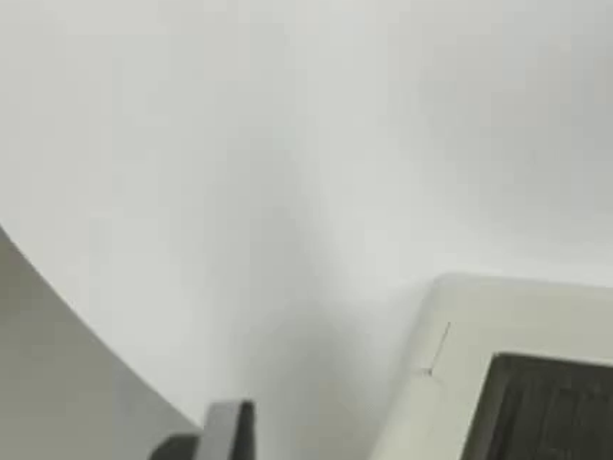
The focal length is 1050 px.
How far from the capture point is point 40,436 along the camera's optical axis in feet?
3.371

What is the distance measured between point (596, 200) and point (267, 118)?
15.7 cm

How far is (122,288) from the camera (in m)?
0.626

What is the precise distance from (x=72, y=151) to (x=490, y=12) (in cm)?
24.5

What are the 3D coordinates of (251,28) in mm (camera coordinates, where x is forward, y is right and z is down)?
(477, -24, -88)

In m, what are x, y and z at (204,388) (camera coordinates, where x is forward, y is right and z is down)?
(0.660, -0.064, 0.100)

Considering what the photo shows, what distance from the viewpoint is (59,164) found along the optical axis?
57.8cm

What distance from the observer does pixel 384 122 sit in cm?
48.4

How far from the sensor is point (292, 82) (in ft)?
1.602

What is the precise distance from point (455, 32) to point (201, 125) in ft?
0.471

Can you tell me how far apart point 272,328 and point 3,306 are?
2.140 ft

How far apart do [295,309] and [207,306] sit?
2.21 inches

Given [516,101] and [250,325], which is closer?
[516,101]

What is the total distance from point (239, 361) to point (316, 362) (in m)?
0.052

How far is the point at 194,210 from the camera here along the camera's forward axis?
564 millimetres

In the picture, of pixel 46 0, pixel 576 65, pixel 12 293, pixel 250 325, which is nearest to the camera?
pixel 576 65

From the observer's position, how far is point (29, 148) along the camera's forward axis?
22.76 inches

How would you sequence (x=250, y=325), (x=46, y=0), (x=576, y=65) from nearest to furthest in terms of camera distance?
(x=576, y=65)
(x=46, y=0)
(x=250, y=325)

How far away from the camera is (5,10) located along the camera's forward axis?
522 mm

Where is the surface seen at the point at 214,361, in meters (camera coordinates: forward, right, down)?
(0.638, -0.056, 0.080)

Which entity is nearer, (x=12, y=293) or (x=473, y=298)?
(x=473, y=298)

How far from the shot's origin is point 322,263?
55.6 centimetres
